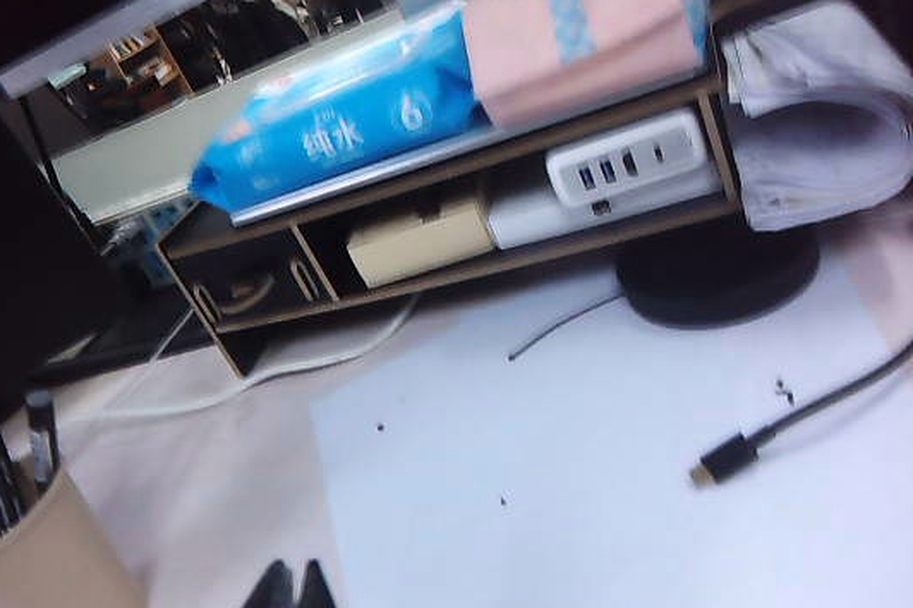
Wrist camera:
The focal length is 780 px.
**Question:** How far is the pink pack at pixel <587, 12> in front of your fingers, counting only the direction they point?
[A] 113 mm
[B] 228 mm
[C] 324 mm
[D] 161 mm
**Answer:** C

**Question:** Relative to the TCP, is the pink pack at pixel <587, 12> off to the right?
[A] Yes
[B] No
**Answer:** A

